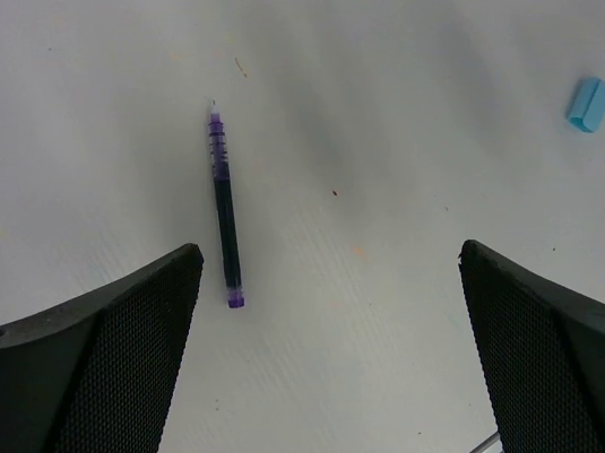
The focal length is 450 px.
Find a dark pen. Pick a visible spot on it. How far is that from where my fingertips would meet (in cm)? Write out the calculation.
Where the fingertips would meet: pixel (326, 251), depth ≈ 14.9 cm
Dark pen: pixel (225, 210), depth ≈ 26.5 cm
Forward = object depth - fingertip depth = 26.5 - 14.9 = 11.6 cm
Right of the fingertips ≈ -6.2 cm
Down from the fingertips ≈ -1.0 cm
Total distance = √(forward² + right² + down²) = √(11.6² + (-6.2)² + (-1.0)²) = 13.2 cm
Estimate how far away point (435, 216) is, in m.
0.31
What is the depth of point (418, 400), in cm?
29.9
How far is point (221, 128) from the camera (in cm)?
26.6
